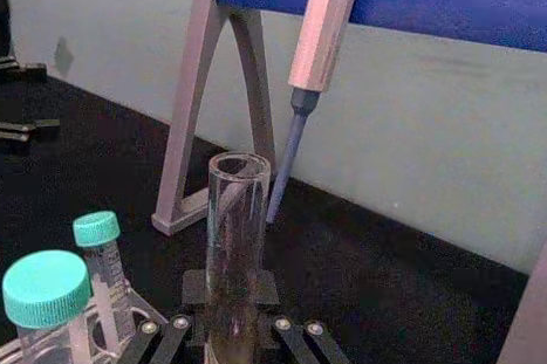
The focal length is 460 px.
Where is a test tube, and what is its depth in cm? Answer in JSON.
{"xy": [234, 355], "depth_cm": 14.1}
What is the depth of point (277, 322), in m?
0.14
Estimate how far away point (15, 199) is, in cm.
47.3
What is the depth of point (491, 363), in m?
0.30
